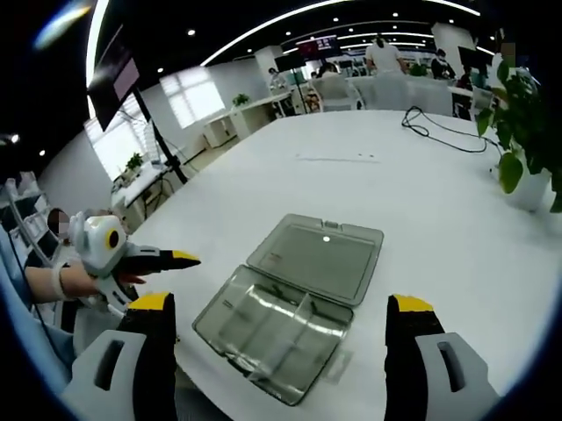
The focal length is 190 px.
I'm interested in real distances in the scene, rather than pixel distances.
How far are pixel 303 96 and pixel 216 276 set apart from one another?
4087 millimetres

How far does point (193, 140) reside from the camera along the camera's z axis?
4169 millimetres

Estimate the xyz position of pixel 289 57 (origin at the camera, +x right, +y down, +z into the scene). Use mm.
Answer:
(141, -2880, 2499)

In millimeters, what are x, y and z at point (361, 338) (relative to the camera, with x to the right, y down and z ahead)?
(90, 140, 161)

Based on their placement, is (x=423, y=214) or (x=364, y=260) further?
(x=423, y=214)

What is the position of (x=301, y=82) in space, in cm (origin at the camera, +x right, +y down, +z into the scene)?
(38.2, -254.0, 288.8)

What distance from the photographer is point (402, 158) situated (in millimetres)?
388

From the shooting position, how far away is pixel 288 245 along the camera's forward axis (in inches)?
10.68

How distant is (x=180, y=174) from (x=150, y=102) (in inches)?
168.65

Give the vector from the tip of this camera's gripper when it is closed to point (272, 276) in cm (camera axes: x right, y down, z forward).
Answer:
(-1.5, 1.5, 9.6)

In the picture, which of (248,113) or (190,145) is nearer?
(248,113)

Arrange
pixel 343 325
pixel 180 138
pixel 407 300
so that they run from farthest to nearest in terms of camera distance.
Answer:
pixel 180 138
pixel 343 325
pixel 407 300

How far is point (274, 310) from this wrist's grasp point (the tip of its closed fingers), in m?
0.119

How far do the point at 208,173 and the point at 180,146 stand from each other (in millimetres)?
4214

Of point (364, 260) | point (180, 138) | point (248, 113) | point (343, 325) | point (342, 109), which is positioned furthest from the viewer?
point (180, 138)

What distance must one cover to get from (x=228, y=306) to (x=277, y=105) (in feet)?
13.147

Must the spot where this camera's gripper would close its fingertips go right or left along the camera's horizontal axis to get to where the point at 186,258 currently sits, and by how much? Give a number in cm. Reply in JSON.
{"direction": "left", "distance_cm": 15.2}

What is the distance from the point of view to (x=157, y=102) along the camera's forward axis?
10.537 feet

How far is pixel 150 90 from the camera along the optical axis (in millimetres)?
2961

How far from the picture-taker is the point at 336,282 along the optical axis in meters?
0.201

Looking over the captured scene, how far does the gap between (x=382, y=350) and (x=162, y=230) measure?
606 millimetres

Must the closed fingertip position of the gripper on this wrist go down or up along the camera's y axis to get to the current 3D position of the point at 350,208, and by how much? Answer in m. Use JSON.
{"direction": "up", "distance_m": 0.073}

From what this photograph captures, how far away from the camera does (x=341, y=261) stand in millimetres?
223

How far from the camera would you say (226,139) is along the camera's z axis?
4288 mm

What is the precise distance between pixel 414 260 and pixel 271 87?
4.287 m

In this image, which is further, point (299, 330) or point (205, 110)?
point (205, 110)

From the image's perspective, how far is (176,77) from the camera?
331.0 cm
